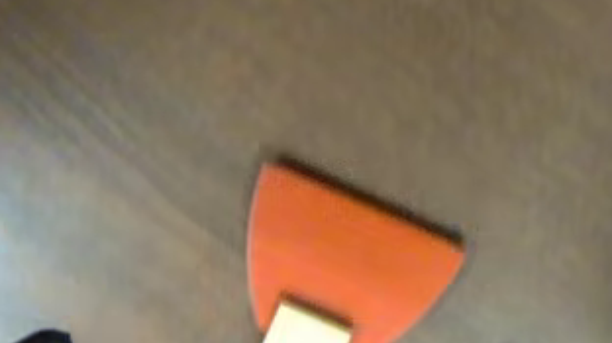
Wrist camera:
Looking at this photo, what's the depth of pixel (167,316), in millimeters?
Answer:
Approximately 315 millimeters.
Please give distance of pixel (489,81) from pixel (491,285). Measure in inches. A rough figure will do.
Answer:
Approximately 4 inches.
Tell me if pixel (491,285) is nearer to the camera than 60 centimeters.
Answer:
Yes.
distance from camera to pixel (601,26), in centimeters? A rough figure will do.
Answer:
Approximately 26 centimeters.
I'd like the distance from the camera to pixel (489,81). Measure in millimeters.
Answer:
Approximately 268 millimeters.
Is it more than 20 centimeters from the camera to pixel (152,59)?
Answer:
Yes.
